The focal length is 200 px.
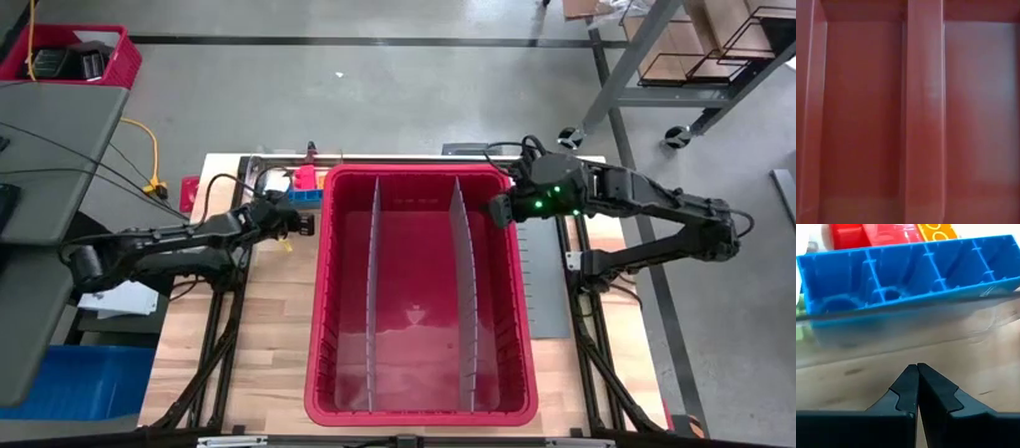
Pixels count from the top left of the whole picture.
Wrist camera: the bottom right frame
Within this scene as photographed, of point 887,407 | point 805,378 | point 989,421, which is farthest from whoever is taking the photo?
point 805,378

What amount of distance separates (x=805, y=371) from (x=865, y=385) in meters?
0.041

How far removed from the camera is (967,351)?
0.563ft

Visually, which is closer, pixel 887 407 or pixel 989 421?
pixel 989 421

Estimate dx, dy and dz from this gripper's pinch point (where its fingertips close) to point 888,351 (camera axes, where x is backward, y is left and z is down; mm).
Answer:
(-43, 21, -8)

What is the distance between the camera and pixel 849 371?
0.138 m

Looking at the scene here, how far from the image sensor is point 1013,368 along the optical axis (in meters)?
0.178

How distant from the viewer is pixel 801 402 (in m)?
0.123

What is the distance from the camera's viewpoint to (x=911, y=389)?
7.3 centimetres

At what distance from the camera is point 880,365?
0.146 metres

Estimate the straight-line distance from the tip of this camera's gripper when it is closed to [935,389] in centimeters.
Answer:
3.7

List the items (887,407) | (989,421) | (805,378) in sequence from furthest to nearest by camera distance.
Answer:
(805,378)
(887,407)
(989,421)

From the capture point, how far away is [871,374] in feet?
0.466

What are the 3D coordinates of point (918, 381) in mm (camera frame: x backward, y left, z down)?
(-82, -4, 19)

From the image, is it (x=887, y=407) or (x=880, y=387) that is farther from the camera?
(x=880, y=387)

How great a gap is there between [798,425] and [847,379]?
10.6cm

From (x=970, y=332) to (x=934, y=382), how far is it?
11.0cm

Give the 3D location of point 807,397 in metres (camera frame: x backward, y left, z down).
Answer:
(-0.125, 0.064, 0.039)

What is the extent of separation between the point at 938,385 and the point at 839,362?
0.086 m

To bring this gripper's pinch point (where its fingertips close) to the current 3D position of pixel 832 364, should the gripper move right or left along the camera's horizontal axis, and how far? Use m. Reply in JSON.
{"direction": "left", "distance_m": 0.058}

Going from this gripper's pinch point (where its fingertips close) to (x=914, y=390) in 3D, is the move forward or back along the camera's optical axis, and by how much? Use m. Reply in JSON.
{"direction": "back", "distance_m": 0.037}

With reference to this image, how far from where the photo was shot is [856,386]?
0.136m

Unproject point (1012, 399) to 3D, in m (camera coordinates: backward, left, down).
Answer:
(-0.167, -0.085, 0.052)

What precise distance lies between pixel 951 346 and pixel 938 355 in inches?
0.60

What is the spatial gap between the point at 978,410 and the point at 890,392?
0.029m

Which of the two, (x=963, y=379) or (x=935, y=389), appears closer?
(x=935, y=389)

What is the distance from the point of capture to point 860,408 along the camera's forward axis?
0.132 meters
